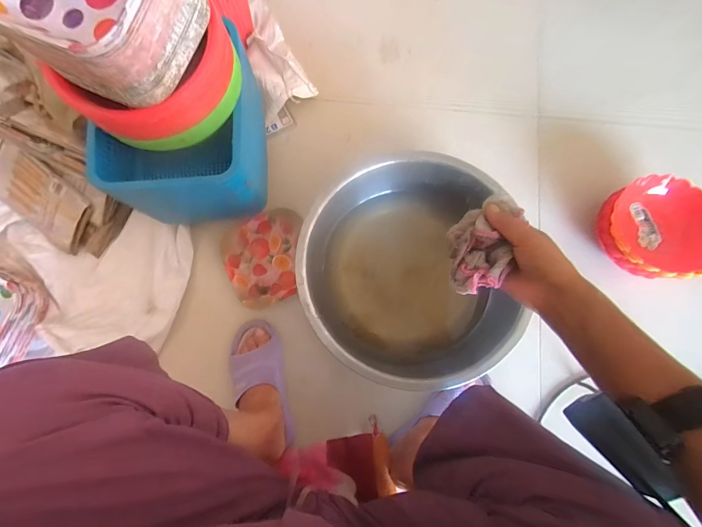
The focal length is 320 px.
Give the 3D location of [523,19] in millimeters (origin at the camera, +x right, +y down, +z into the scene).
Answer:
(455, -644, 837)

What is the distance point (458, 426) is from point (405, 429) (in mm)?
208

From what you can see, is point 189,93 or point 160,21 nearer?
point 160,21

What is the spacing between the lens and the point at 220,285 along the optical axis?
0.663 metres

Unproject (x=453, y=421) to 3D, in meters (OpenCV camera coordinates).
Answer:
(0.128, 0.197, 0.396)

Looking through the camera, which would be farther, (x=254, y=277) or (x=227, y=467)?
(x=254, y=277)

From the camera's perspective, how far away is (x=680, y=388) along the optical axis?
9.42 inches

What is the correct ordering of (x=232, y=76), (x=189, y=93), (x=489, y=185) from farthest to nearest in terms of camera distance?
(x=489, y=185)
(x=232, y=76)
(x=189, y=93)

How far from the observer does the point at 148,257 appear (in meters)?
0.643

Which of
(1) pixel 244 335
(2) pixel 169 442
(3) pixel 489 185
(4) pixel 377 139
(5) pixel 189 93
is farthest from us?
(4) pixel 377 139

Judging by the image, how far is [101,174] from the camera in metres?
0.465

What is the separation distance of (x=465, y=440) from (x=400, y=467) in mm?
207

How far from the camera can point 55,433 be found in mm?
218

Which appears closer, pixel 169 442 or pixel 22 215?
pixel 169 442

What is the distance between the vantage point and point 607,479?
0.784 ft

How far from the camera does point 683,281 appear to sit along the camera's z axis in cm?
53.7

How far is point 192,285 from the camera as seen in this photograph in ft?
2.147

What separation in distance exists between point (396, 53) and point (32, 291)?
2.985 feet

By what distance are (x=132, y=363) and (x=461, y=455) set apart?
0.388m

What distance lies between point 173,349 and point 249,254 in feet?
0.791

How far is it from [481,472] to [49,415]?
1.269ft

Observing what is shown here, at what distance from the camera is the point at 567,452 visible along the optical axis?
27.2 cm

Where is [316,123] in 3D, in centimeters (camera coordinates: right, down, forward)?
(-7.9, -32.0, 72.6)
